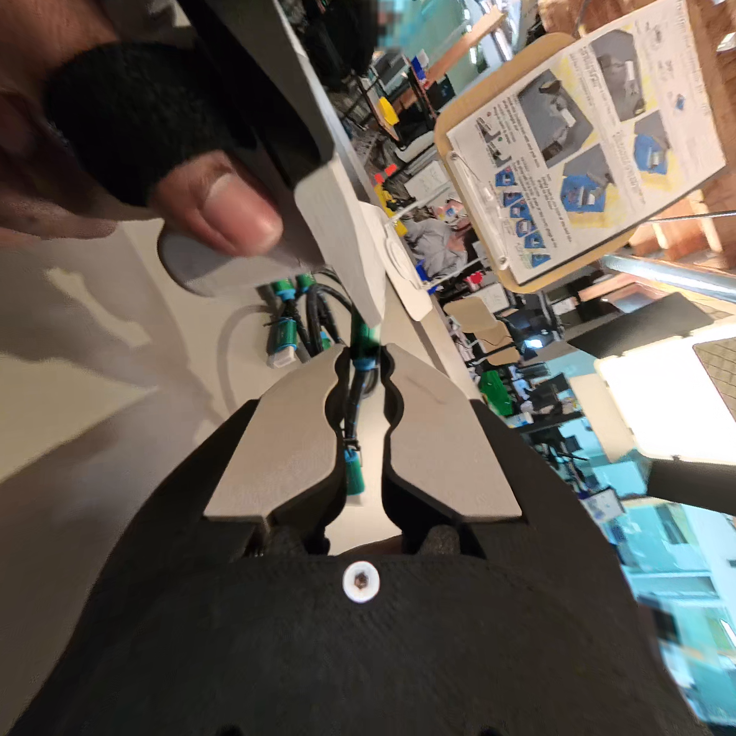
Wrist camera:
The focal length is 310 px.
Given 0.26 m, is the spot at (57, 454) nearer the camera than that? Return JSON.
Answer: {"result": true}
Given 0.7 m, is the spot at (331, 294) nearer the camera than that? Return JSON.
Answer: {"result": true}
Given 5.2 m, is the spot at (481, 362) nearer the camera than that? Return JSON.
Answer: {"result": true}
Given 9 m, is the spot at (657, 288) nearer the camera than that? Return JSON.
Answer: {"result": true}
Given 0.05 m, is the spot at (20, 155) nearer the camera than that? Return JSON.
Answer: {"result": false}
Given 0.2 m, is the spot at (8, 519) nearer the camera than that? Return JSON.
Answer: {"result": true}
